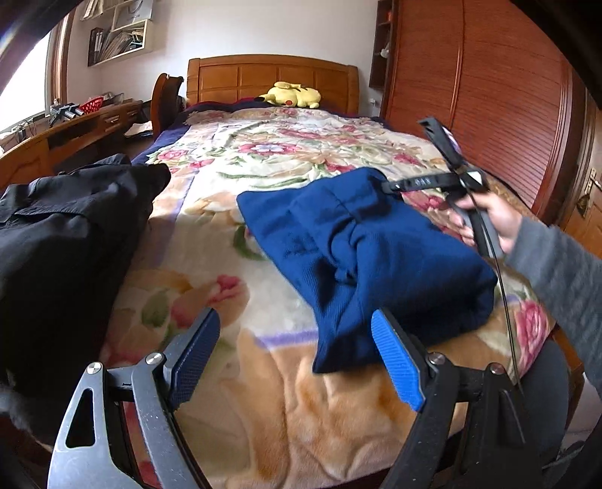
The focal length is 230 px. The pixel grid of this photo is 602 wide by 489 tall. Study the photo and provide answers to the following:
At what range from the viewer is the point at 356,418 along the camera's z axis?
0.426 ft

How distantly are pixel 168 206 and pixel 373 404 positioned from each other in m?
0.42

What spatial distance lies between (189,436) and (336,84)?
2.20 metres

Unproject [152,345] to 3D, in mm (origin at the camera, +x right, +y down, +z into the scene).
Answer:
(-127, 83, 168)

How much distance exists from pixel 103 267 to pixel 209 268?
0.12 meters

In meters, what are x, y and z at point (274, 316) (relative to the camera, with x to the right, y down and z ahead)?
(-0.018, 0.059, 0.208)

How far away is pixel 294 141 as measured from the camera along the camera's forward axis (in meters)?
0.80

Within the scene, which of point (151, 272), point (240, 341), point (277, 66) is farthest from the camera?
point (277, 66)

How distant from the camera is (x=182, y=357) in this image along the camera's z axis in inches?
2.82

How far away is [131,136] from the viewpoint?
105.7 cm

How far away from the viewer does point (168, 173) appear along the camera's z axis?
11.48 inches

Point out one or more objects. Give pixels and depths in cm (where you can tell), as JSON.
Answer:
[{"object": "folded navy blue garment", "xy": [361, 256]}, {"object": "headboard", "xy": [271, 77], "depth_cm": 144.7}, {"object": "grey sleeve", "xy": [561, 271]}, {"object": "floral blanket", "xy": [263, 158], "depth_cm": 59.5}, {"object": "yellow plush toy", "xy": [292, 95], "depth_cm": 139.8}]

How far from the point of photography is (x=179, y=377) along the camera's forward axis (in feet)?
0.21

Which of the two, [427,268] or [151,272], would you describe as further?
[151,272]

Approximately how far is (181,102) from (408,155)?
1.64 m

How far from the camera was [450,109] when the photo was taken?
93.1cm

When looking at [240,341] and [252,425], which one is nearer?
[252,425]

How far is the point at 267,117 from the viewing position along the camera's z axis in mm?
1288
